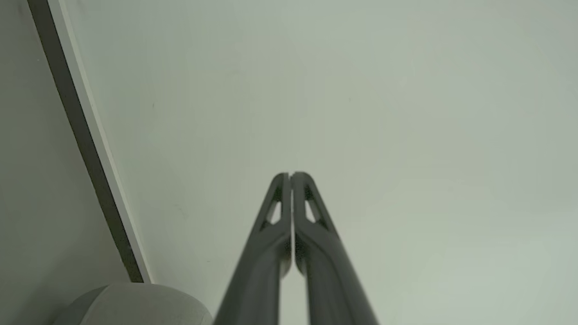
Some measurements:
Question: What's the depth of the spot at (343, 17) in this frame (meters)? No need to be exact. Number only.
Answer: 0.56

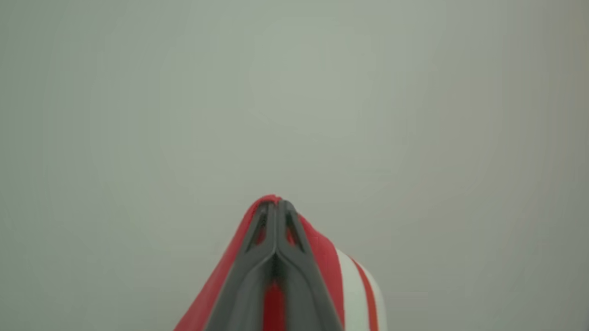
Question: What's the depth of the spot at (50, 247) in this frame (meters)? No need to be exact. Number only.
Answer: 0.45

